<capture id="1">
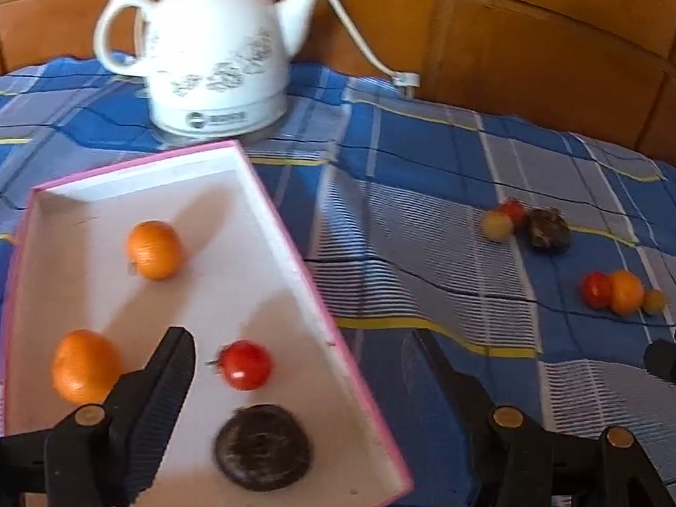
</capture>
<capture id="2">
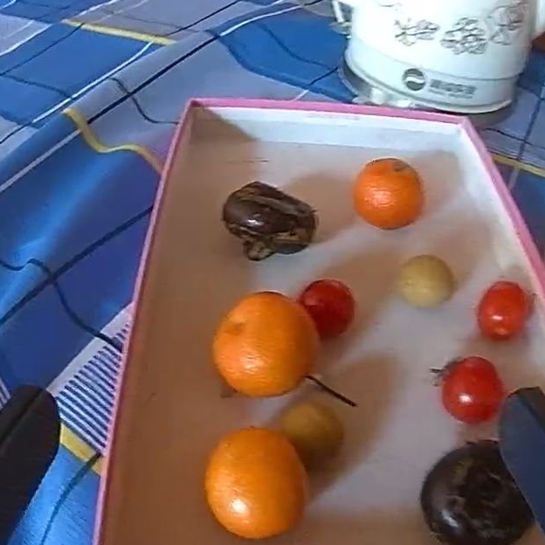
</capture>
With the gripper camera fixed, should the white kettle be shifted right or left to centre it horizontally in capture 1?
right
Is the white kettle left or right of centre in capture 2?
right
